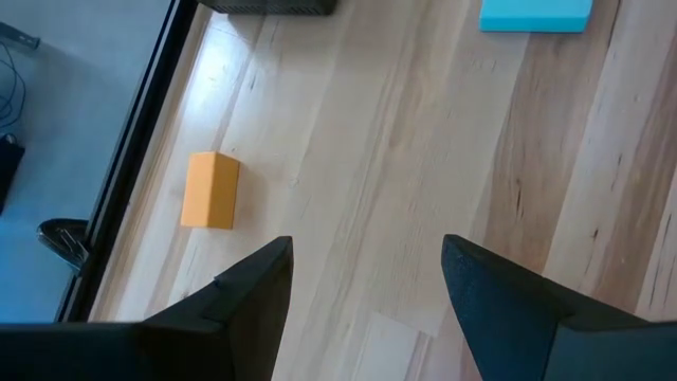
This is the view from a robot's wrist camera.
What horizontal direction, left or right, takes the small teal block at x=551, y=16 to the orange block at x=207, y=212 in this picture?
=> Left.
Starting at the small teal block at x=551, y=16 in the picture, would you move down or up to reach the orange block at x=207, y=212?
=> Down.
